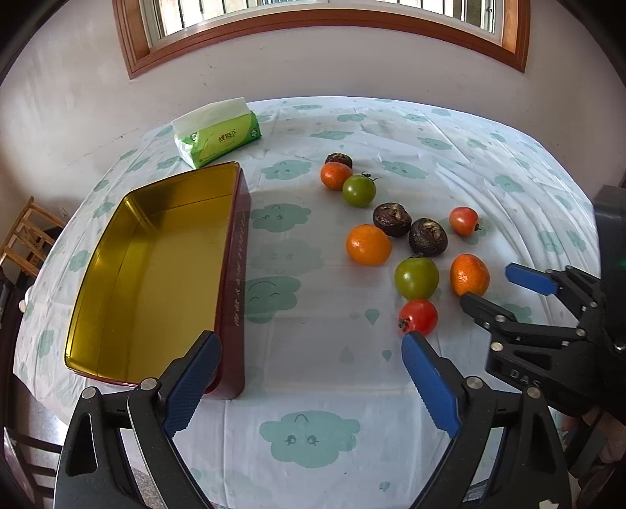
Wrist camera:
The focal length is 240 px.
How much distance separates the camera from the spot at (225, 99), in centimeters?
68.5 cm

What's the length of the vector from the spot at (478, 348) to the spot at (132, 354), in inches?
12.4 in

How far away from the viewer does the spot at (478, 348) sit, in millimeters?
160 mm

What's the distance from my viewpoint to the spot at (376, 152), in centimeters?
32.7 cm

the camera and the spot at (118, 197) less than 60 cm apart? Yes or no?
yes

